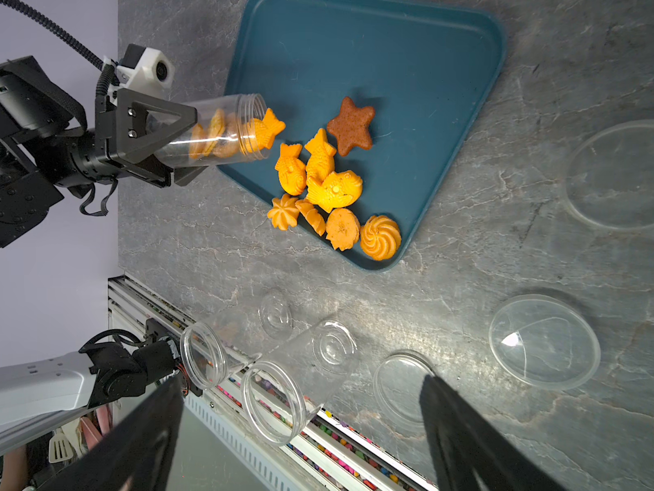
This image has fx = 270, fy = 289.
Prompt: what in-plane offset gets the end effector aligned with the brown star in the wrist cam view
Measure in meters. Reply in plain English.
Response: Move 0.05 meters to the right and 0.06 meters up.

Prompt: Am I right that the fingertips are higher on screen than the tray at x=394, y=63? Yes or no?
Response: No.

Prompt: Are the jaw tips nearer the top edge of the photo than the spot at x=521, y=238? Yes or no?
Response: No.

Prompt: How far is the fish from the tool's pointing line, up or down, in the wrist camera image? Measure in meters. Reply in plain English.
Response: Target offset 0.06 meters up.

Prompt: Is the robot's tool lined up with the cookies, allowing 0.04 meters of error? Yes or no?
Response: yes

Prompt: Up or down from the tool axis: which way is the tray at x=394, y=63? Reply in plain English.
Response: To aim directly at the tray at x=394, y=63, the end effector must shift, in its own frame, up.

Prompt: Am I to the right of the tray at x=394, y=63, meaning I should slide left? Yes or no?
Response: no

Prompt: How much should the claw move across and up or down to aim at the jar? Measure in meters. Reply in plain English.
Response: Approximately 0.06 meters to the left and 0.07 meters up.

